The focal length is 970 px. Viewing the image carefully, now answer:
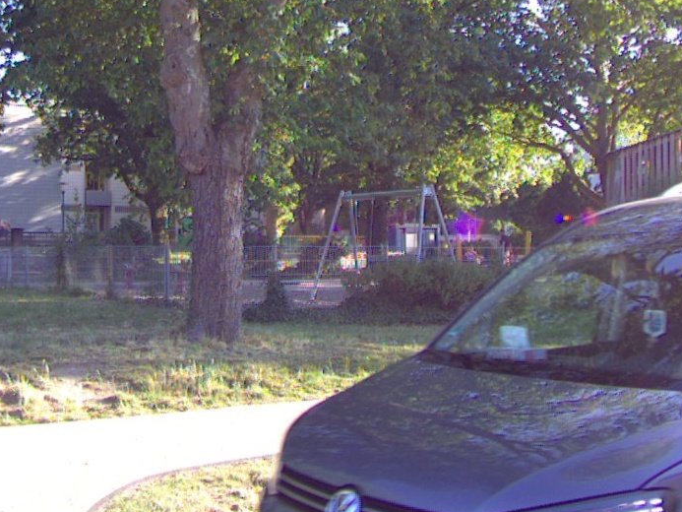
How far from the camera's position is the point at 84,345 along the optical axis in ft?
31.0

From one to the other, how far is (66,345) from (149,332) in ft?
3.26

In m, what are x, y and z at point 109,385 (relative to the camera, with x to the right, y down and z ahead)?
(-2.04, 1.09, 8.31)

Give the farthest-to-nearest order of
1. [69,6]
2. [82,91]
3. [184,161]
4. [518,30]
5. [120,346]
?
[518,30] → [82,91] → [69,6] → [184,161] → [120,346]

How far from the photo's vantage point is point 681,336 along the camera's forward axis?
533cm

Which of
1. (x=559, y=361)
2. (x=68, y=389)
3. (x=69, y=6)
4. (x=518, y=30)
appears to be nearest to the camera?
(x=559, y=361)

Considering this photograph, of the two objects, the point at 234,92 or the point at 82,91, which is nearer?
the point at 234,92

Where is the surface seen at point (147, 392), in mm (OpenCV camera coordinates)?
(-1714, 1146, 8345)

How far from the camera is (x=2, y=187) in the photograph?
60525 millimetres

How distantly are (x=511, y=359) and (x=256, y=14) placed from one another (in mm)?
6721

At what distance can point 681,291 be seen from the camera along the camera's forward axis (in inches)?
210

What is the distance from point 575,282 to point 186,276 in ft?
21.6

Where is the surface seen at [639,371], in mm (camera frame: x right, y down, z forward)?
(1024, 388, 3672)

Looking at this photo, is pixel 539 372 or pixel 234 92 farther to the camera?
pixel 234 92

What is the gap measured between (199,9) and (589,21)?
4921mm

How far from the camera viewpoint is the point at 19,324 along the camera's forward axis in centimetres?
1175

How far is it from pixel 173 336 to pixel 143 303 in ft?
17.0

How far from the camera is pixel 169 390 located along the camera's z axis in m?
8.46

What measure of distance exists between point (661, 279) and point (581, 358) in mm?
1678

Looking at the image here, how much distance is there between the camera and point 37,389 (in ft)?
26.3

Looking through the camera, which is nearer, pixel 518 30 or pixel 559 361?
pixel 559 361

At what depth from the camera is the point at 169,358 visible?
30.0ft

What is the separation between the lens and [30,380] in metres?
8.18
